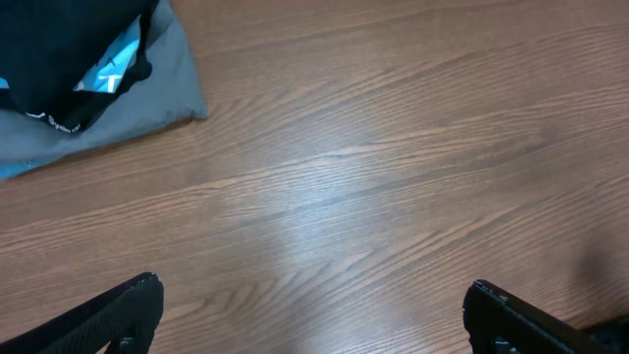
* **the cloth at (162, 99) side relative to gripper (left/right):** left
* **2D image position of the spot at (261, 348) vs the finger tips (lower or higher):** lower
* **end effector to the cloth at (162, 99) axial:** 37.7 centimeters
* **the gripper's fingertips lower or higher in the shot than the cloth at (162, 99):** lower
